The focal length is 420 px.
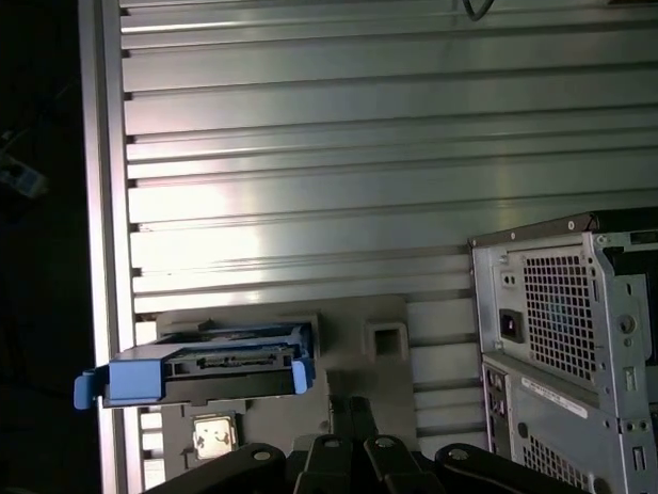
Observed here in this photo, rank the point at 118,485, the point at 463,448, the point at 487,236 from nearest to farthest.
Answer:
the point at 463,448 → the point at 487,236 → the point at 118,485

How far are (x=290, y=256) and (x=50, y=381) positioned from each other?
1131 millimetres

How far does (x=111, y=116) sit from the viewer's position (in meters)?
0.374

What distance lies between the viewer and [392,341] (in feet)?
1.151

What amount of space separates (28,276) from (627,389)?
1370 millimetres

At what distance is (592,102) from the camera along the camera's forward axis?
39.2 centimetres

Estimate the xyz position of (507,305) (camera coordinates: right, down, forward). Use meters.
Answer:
(0.146, 0.048, 0.344)

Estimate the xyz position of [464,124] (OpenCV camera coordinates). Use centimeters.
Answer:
(12.4, -11.2, 38.7)

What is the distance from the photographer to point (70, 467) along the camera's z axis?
1146 millimetres

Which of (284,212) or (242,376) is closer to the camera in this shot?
(242,376)

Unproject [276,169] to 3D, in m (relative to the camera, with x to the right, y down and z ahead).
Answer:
(-0.047, -0.070, 0.378)

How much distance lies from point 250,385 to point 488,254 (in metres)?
0.244

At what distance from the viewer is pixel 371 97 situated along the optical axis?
38.5 cm

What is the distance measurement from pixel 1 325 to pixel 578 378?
4.567ft

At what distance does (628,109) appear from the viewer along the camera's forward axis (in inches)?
15.48

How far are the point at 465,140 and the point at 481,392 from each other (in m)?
0.227

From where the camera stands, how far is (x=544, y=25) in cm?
39.5

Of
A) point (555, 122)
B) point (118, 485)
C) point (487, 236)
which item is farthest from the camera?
point (555, 122)

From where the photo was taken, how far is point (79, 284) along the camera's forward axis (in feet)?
3.820

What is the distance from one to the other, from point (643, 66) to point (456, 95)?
0.180 m

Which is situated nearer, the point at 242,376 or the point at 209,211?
the point at 242,376

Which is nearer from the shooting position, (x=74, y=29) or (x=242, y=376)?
(x=242, y=376)

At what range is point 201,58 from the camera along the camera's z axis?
382 millimetres
